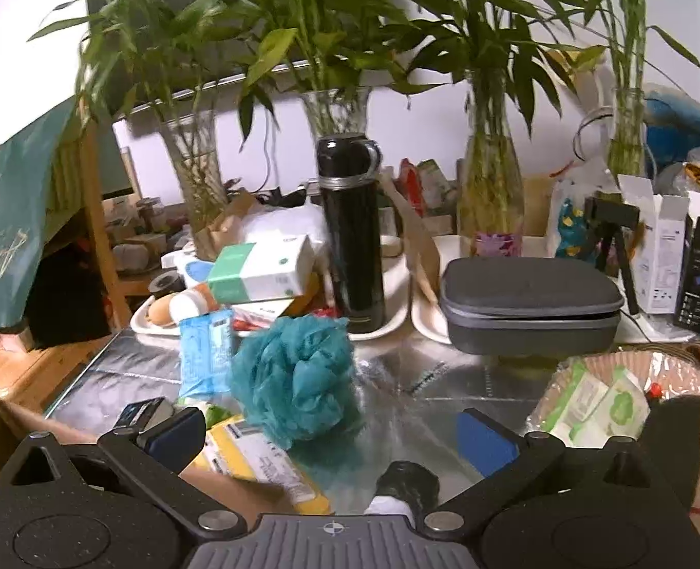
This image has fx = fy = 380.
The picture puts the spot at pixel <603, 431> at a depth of 0.253 m.
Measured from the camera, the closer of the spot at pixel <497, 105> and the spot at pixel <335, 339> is the spot at pixel <335, 339>.
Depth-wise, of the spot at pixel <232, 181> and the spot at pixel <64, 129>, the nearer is the spot at pixel <64, 129>.
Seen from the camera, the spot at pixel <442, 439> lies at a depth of 0.329 m.
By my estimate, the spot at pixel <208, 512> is 0.054 m from the camera.
